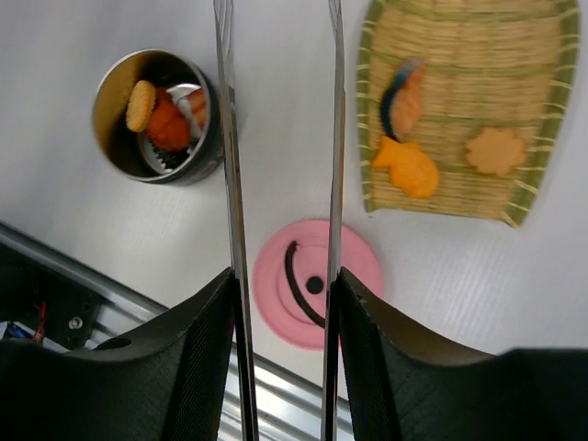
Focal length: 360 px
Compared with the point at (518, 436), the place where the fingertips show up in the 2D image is higher.
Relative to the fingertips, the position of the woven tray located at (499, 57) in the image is higher.
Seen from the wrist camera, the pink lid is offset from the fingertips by 0.9 centimetres left.
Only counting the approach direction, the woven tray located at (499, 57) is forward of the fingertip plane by 22.6 centimetres.
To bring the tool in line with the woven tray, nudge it right.
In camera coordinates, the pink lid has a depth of 34.3 centimetres.
